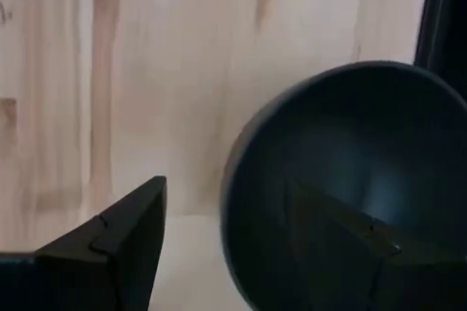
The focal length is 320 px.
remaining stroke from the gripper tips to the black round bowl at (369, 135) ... 8.9 cm
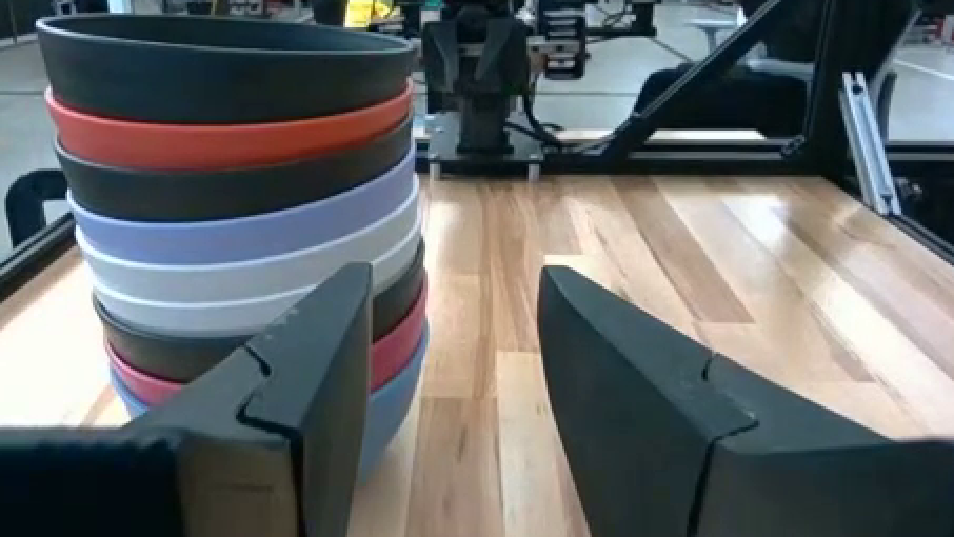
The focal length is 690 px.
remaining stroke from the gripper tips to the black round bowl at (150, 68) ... 12.1 cm
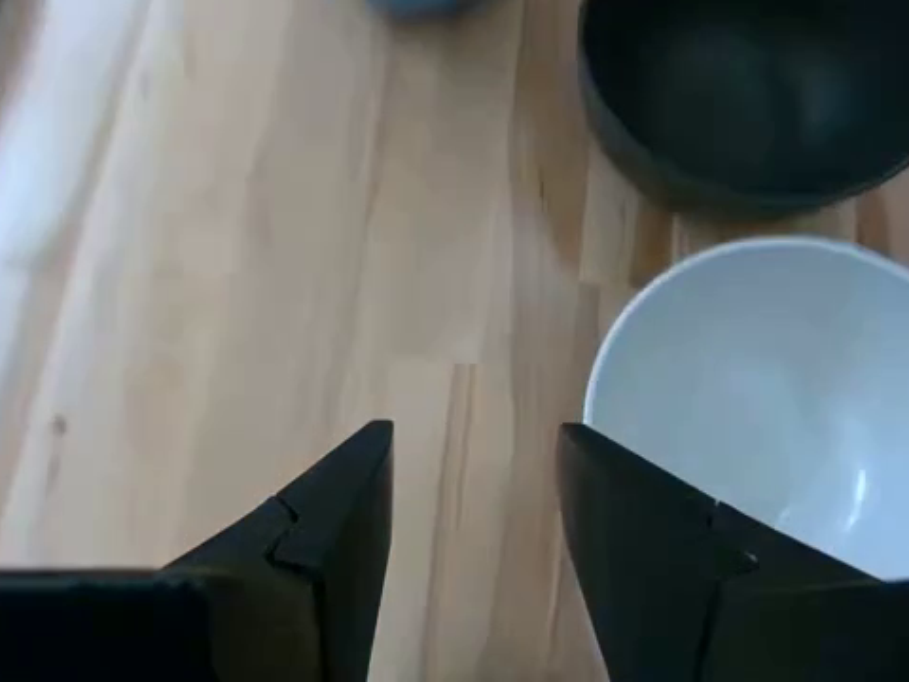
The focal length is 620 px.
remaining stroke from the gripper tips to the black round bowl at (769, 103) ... 23.0 cm
